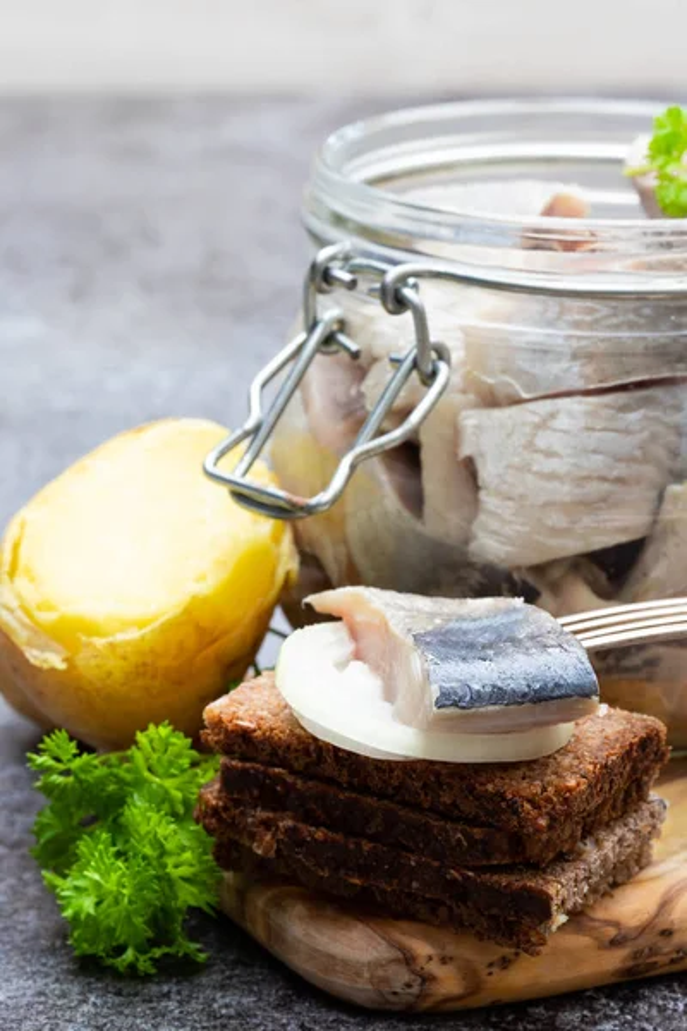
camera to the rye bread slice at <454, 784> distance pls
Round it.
about 38 centimetres

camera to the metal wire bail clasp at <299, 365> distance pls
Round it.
about 45 centimetres

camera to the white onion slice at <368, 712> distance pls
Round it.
about 39 centimetres

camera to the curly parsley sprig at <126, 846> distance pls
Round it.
about 42 centimetres

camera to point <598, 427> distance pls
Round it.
about 43 centimetres

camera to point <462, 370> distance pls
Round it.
about 45 centimetres

